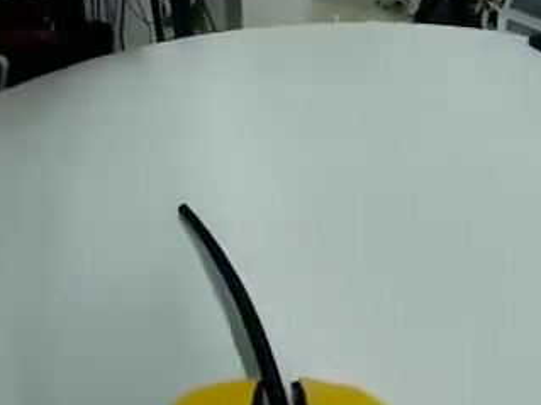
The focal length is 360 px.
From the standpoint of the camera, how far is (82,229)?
0.634 ft

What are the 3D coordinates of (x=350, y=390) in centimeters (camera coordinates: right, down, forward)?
(2.3, 5.5, 9.3)

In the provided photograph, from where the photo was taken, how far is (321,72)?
34.7 cm

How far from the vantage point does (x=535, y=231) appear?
0.184 metres

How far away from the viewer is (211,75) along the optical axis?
13.52 inches

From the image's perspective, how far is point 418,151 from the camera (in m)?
0.244

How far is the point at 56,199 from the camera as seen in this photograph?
0.214 metres

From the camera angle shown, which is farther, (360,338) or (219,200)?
(219,200)

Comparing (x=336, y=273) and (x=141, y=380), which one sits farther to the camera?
(x=336, y=273)

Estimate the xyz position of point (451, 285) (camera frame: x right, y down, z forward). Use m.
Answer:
(0.091, 0.041, 0.159)

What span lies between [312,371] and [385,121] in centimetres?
21.1

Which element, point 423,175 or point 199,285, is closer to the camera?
point 199,285

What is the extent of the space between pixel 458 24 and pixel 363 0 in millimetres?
1629

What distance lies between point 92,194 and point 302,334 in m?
0.163

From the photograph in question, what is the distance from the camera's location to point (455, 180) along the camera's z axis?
219 mm

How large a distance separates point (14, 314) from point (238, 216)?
0.139m

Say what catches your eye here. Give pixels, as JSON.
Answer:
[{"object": "cable", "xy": [233, 280]}]

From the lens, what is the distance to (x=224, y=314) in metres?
0.153
